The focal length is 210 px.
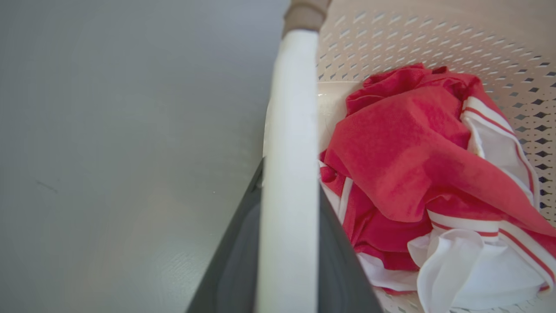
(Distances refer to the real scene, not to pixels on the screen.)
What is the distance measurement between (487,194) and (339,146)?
0.098m

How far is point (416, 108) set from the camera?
5.66 inches

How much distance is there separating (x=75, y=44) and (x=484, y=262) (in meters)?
0.476

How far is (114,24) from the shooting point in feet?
0.880

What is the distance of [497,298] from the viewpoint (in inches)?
5.59

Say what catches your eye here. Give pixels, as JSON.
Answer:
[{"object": "white side handle", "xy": [287, 174]}]

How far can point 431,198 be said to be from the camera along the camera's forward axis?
0.497ft

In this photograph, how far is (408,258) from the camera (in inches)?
7.02

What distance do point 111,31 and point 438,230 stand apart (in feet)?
1.369

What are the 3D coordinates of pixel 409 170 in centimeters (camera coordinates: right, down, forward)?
(9.4, 1.5, 14.8)

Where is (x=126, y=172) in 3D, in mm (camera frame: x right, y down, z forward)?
(-185, 28, 256)

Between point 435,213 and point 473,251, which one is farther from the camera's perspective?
point 435,213

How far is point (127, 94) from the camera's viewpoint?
26.1 centimetres

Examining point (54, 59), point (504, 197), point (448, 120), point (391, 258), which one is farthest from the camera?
point (54, 59)

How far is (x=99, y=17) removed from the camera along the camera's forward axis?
267mm

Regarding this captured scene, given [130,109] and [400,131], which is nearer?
[400,131]

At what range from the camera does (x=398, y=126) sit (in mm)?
143

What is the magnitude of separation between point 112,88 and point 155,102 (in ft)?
0.236
